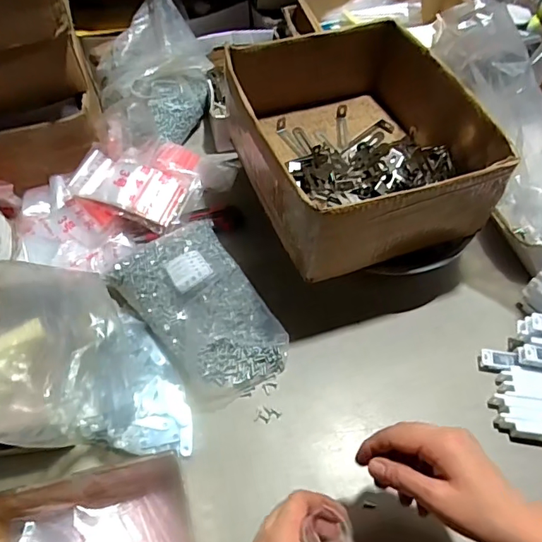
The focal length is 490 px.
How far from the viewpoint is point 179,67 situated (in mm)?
782

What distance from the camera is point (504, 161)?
20.61 inches

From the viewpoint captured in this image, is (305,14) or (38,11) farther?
(305,14)

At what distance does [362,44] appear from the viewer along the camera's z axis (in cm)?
67.1

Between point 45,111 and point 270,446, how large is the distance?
0.535 meters

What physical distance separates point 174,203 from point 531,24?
2.167 ft

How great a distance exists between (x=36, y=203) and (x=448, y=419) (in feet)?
2.008

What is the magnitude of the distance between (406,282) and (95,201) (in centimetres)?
43.4

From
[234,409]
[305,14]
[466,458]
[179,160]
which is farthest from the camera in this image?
[305,14]

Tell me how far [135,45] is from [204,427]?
0.594 meters

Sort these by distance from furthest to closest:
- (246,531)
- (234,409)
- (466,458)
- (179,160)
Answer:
(179,160)
(234,409)
(246,531)
(466,458)

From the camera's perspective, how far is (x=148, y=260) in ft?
1.945

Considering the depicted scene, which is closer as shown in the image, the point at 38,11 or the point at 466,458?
the point at 466,458

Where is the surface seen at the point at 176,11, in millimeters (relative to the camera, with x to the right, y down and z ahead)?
(-147, -404, 766)

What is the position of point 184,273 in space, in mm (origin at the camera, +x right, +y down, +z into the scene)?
(-98, 2, 556)

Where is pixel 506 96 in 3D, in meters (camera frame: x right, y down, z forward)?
(0.261, -0.193, 0.547)

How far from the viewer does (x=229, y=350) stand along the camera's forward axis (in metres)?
0.586

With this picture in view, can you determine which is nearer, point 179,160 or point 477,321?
point 477,321

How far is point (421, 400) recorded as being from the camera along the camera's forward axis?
0.573m

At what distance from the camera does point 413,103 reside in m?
0.674

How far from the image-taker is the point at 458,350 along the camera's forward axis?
604 millimetres

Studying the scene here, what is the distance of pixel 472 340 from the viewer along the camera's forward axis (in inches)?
23.88

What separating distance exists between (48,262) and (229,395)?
0.292 m
